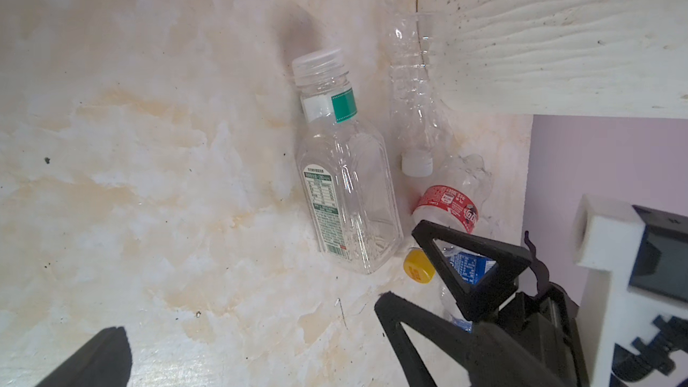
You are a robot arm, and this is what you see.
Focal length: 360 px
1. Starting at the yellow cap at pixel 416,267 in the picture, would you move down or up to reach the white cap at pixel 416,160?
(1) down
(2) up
2
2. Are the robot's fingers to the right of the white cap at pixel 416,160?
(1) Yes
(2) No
2
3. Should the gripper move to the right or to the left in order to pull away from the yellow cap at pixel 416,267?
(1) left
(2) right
1
